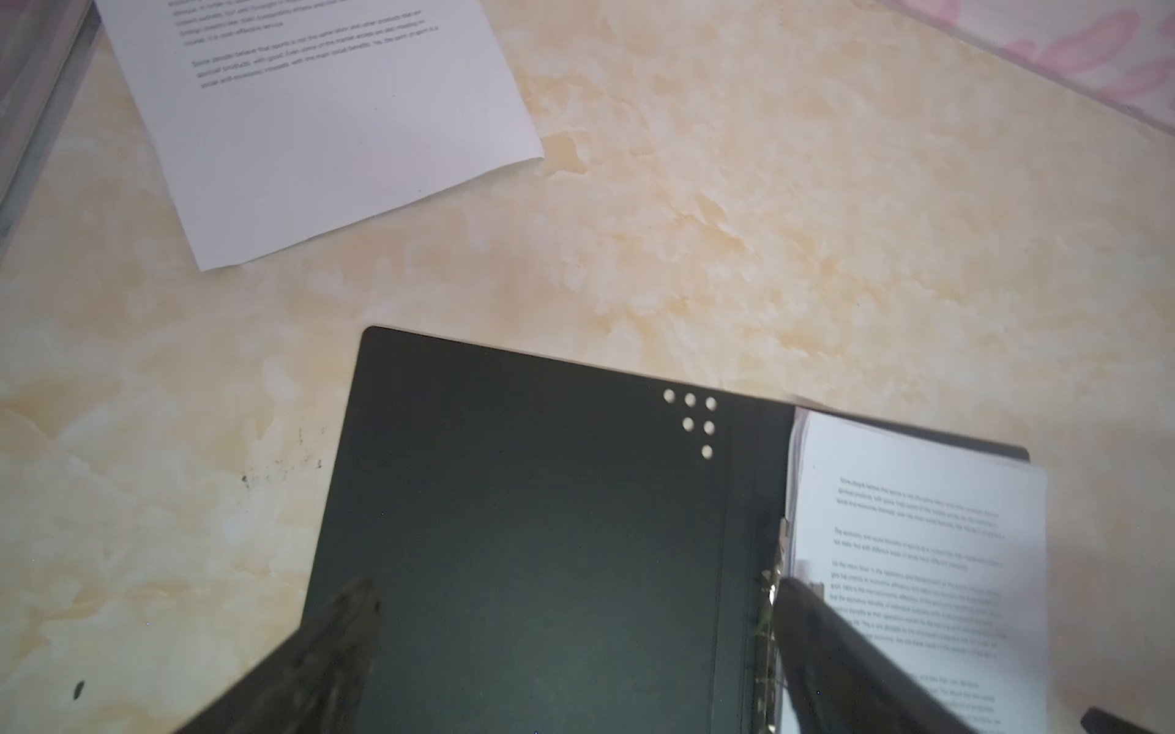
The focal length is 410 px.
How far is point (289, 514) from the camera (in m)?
0.217
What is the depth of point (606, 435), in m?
0.253
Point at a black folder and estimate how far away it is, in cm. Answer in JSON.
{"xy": [560, 533], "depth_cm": 24.0}
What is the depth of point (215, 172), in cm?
23.2
